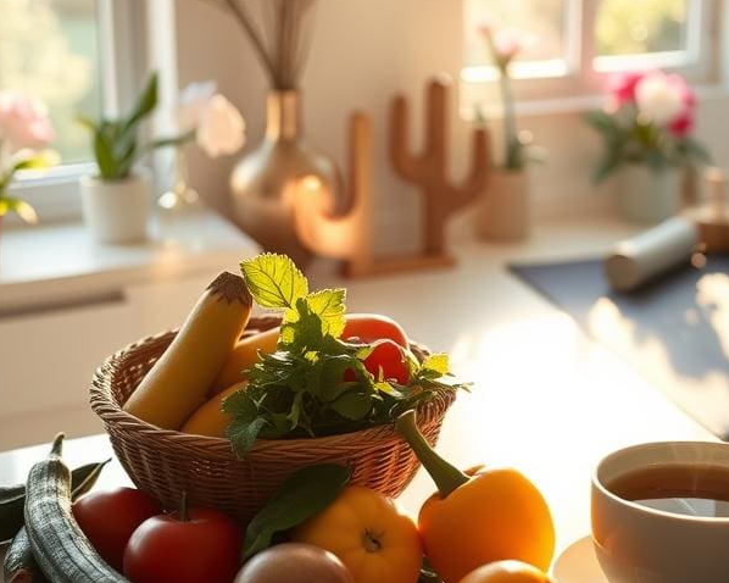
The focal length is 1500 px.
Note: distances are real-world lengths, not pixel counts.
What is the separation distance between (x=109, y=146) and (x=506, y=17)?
1.31 m

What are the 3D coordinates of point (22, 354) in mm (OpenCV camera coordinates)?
(-611, 112, 2728)

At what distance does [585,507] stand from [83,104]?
224cm

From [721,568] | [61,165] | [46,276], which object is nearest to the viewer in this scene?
[721,568]

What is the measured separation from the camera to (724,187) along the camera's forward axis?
337 centimetres

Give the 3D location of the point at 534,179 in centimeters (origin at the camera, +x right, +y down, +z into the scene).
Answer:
(42, -28, 373)

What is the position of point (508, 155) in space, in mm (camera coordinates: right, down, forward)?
(341, -322, 3534)

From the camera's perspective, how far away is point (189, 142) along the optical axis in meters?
3.04

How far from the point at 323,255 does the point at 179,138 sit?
439mm

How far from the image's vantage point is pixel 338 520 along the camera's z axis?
3.32ft

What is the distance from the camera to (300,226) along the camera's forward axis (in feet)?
10.2

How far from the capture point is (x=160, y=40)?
3258 millimetres

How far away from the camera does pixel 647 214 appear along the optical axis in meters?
3.68

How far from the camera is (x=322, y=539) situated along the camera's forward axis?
3.31 ft

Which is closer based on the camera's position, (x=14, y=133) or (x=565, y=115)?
(x=14, y=133)

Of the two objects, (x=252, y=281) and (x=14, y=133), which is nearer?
(x=252, y=281)

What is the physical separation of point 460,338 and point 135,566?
1.74 meters

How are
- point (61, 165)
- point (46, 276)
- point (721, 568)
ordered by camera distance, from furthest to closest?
point (61, 165), point (46, 276), point (721, 568)

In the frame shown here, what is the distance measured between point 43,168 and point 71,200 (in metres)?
0.35

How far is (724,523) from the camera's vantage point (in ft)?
3.03

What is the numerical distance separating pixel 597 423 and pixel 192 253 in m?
1.47

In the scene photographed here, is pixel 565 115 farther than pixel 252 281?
Yes

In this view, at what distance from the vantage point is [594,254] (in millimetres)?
3421
